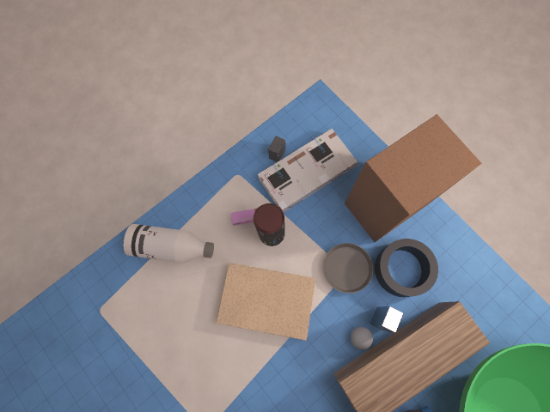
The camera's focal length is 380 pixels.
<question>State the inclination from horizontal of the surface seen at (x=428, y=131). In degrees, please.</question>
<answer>0 degrees</answer>
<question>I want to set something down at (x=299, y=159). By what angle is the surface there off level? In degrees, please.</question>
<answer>0 degrees</answer>
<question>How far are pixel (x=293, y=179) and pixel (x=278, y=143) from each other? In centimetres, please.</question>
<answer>7.9 centimetres</answer>
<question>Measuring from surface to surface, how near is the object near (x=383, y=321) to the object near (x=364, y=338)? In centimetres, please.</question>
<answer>1.1 centimetres</answer>
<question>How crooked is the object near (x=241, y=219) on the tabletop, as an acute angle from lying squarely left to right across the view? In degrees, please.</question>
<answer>10 degrees</answer>
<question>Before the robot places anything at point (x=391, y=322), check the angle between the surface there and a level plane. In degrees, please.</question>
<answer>0 degrees</answer>
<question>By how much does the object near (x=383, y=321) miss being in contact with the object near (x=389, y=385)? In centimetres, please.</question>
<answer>1.6 centimetres</answer>
